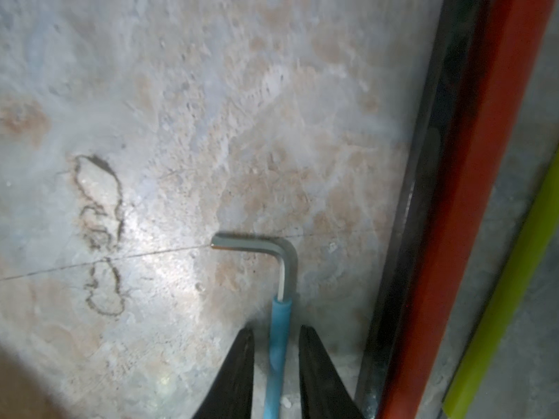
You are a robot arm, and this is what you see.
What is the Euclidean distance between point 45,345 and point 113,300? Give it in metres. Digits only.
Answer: 0.034
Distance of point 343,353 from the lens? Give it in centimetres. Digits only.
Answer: 10.1
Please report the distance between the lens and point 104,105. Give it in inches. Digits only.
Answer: 2.8
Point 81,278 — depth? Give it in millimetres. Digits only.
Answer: 83
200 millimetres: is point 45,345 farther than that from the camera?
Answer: No
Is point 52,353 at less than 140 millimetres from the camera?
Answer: Yes
